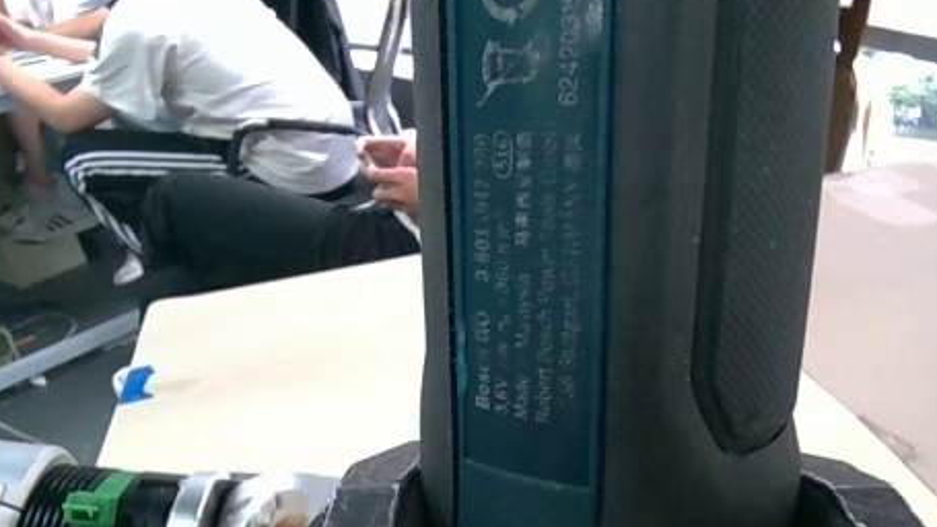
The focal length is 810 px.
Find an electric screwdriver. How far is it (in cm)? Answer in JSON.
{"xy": [625, 46], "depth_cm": 5.7}
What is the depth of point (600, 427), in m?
0.06
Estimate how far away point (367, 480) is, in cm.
7.9
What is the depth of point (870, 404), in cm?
43.0
